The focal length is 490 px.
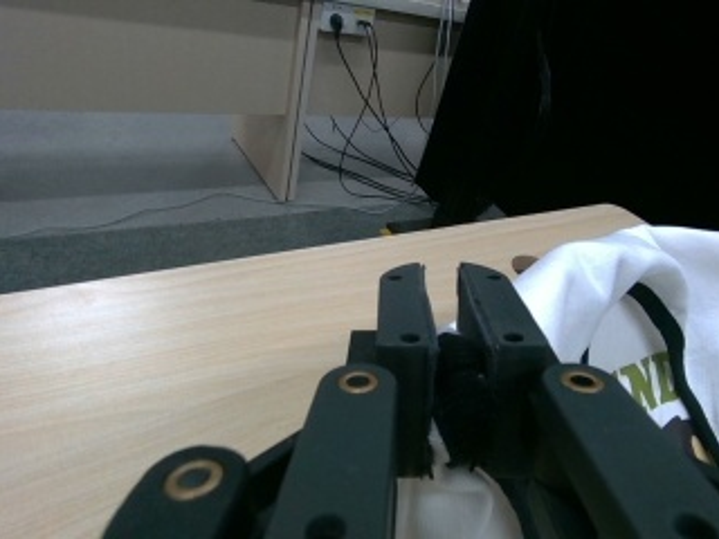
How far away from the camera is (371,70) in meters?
1.69

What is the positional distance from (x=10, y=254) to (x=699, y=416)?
5.077 ft

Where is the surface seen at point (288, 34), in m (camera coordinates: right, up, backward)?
(-0.200, 0.674, -1.408)

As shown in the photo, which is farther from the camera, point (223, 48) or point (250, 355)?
point (223, 48)

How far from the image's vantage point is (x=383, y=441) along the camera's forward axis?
0.06 metres

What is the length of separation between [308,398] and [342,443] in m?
0.23

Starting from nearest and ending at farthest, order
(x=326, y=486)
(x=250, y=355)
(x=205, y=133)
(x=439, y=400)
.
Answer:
1. (x=326, y=486)
2. (x=439, y=400)
3. (x=250, y=355)
4. (x=205, y=133)

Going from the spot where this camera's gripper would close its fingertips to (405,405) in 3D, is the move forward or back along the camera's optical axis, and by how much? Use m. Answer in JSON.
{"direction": "back", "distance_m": 0.028}

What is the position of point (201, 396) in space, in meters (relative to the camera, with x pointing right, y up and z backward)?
(-0.086, -0.070, -0.274)

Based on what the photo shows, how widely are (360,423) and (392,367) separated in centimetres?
1.8

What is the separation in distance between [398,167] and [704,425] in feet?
6.82

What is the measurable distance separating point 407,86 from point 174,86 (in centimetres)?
84.1

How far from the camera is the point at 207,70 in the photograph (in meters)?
1.37

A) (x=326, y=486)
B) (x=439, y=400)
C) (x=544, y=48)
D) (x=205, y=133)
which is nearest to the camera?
(x=326, y=486)

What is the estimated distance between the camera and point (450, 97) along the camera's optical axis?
1.60m

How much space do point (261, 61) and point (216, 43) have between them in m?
0.13

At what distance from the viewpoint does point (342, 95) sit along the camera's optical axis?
5.557 ft

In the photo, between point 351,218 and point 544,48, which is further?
point 351,218

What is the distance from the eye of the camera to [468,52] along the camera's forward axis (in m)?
1.51

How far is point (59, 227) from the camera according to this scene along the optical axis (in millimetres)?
1449

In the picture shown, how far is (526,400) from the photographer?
0.08 m

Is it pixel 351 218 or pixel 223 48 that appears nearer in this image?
pixel 223 48

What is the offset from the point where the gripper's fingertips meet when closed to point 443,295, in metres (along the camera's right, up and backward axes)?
(0.049, -0.014, -0.277)

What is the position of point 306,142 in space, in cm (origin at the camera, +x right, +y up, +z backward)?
(-23.6, 58.0, -224.4)

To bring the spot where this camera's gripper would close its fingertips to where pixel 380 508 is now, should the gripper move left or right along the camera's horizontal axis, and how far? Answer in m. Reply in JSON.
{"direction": "left", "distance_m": 0.017}

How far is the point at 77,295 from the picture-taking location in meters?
0.32

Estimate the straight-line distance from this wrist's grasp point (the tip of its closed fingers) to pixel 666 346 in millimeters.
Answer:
182
